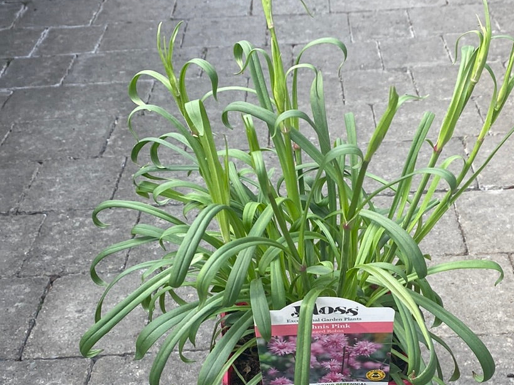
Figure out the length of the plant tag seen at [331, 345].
around 10.9 cm

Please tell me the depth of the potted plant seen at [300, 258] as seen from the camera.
around 96.9 cm

